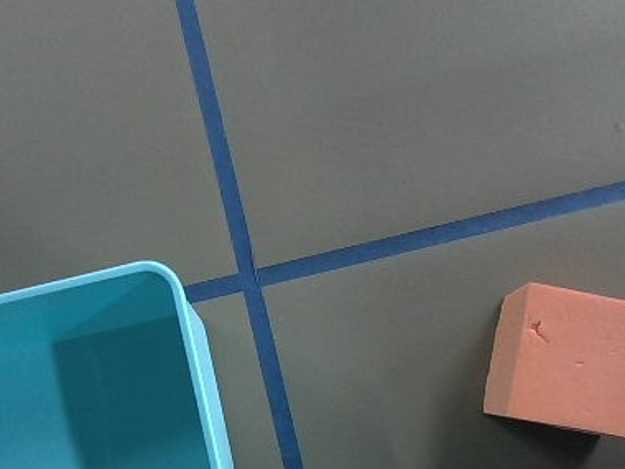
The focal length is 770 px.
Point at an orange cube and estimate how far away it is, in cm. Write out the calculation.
Location: (576, 361)
Endpoints: (564, 427), (588, 292)
Size in pixels = √((588 - 564)² + (427 - 292)²) = 137 px
Real size ≈ 6.0 cm
Depth = focal length × real size / size in pixels = 770 × 6.0 / 137 = 33.7 cm
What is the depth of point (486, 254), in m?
0.397
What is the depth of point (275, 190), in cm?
40.1
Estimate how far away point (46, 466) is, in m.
0.395
